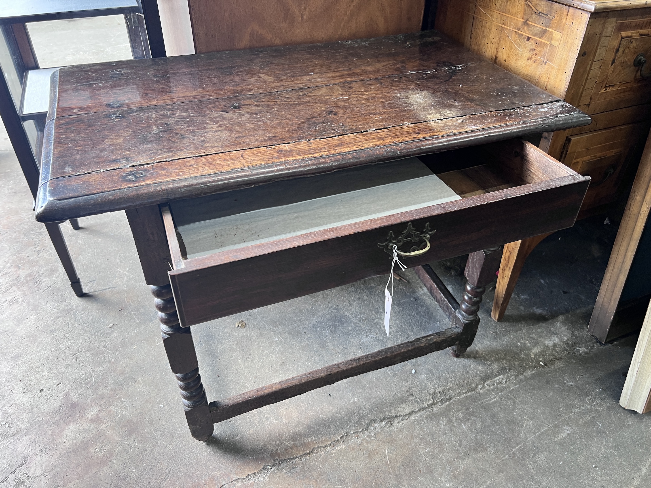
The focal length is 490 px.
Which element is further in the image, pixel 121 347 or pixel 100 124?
pixel 121 347

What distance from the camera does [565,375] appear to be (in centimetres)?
153

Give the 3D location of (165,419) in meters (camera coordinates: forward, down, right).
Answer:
(1.41, 0.50, -0.46)

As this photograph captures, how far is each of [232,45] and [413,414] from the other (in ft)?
4.00

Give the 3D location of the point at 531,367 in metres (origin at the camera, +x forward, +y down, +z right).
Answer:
(1.55, 0.39, 0.65)

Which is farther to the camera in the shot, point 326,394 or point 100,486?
point 326,394

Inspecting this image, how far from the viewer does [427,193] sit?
3.68 ft

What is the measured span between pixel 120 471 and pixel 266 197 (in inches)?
32.3

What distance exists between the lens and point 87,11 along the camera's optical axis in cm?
148

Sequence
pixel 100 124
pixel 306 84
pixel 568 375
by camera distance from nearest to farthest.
pixel 100 124
pixel 306 84
pixel 568 375

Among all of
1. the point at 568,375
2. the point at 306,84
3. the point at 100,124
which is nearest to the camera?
the point at 100,124

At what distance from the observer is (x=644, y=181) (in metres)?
1.39

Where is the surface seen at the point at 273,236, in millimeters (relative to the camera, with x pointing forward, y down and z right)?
(1007, -16, -106)

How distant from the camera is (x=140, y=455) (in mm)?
1317

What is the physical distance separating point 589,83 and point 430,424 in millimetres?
1026

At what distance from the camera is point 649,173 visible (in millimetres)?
1373

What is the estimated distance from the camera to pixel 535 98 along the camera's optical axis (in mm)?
1226

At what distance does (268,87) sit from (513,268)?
0.95 metres

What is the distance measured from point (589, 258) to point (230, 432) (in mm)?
1530

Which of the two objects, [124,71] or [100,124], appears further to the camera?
[124,71]

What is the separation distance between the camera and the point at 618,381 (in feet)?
4.95

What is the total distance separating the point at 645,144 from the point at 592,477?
2.98ft

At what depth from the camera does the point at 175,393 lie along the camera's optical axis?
1.47 meters
